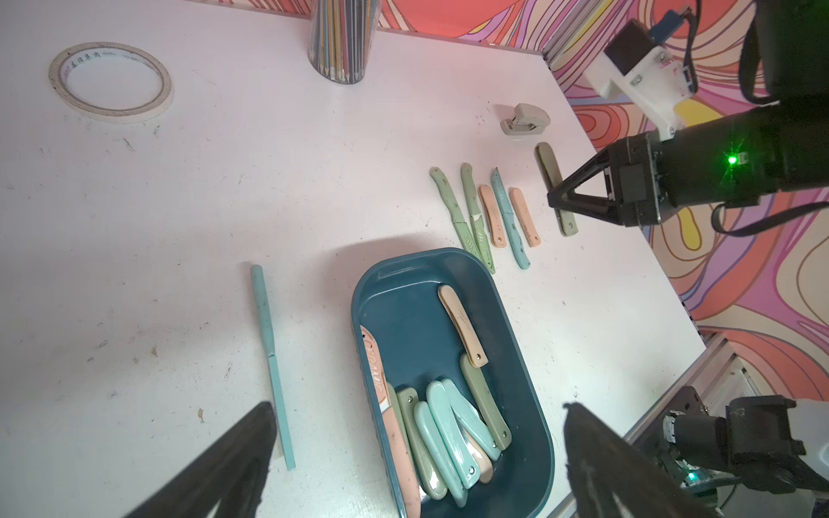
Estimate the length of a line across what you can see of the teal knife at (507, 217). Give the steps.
True size ~ 16.1 cm
Edge pixels: (493, 171), (524, 269)
Size in the image = sqrt((524 - 493)**2 + (269 - 171)**2) = 103 px
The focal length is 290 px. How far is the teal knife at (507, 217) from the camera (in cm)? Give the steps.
Depth = focal length * true size / size in the image = 290 * 16.1 / 103 = 45.3 cm
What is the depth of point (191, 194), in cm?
29.2
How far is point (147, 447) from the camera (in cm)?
21.9
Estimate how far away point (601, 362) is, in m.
0.429
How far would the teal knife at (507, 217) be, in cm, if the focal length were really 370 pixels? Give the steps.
Depth = focal length * true size / size in the image = 370 * 16.1 / 103 = 57.8 cm
